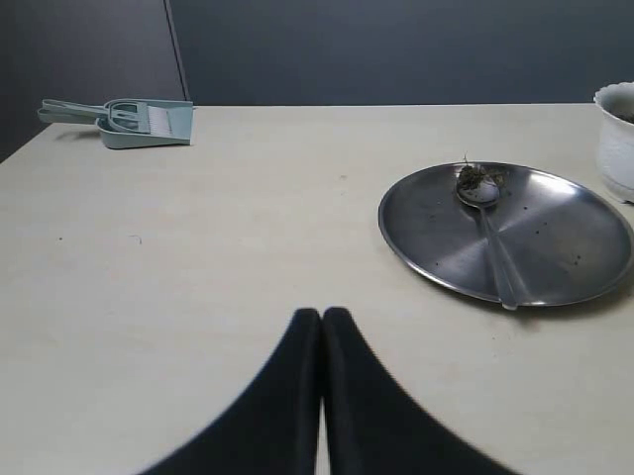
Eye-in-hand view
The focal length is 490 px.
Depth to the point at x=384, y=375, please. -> 86 millimeters
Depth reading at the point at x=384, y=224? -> 416 millimeters
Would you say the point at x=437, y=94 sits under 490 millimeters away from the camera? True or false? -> false
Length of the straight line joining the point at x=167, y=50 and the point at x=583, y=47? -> 774 millimeters
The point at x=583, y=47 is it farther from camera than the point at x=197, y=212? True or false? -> true
